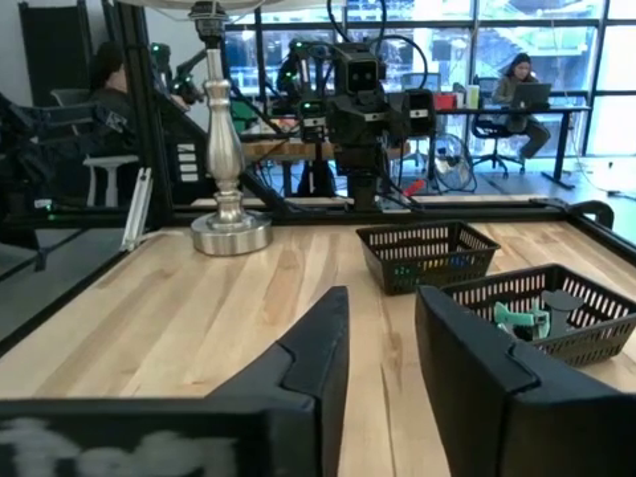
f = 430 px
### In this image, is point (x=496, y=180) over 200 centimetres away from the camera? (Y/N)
Y.

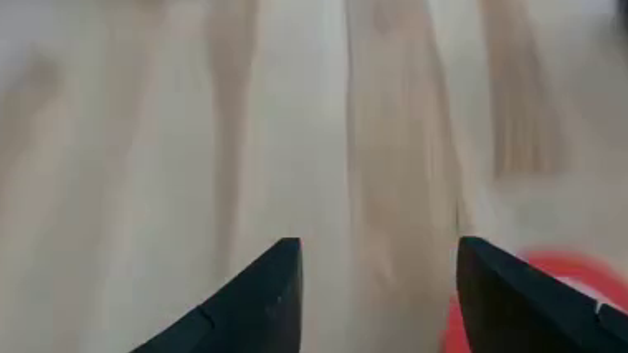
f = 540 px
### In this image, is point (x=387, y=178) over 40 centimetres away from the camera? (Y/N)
N.

